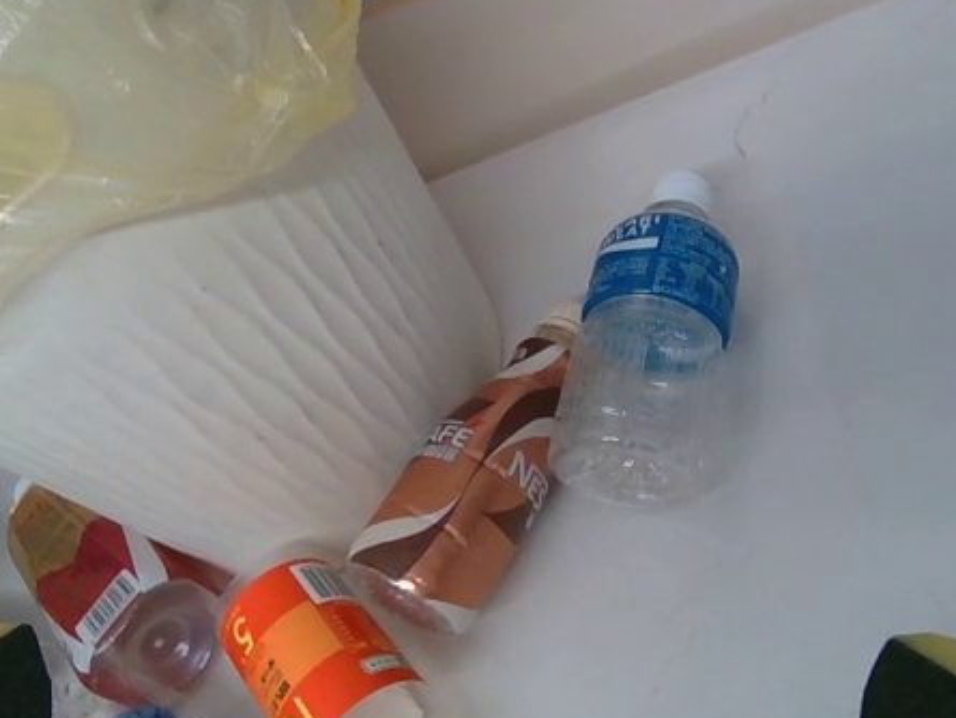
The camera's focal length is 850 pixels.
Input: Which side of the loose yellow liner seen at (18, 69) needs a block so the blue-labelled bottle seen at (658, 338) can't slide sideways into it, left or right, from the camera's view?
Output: right
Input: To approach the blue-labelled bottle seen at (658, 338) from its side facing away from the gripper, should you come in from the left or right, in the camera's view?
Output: right
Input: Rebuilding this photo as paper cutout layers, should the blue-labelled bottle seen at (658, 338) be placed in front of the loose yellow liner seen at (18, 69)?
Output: no
